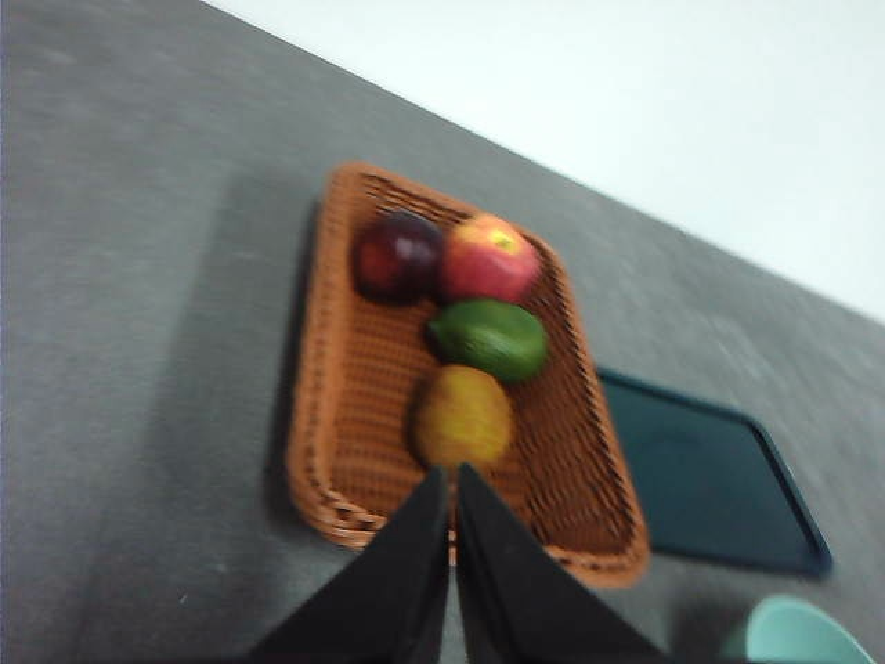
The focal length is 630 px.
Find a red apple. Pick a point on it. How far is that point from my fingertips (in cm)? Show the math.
Where the fingertips would meet: pixel (458, 483), depth: about 12.3 cm
Red apple: pixel (487, 257), depth: about 42.7 cm
Forward = object depth - fingertip depth = 42.7 - 12.3 = 30.4 cm
Right of the fingertips: about 2.2 cm
Down from the fingertips: about -8.1 cm
Total distance = sqrt(forward^2 + right^2 + down^2) = sqrt(30.4^2 + 2.2^2 + (-8.1)^2) = 31.5 cm
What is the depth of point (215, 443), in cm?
31.9
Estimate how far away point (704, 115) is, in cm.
76.6
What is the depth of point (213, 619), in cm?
26.7
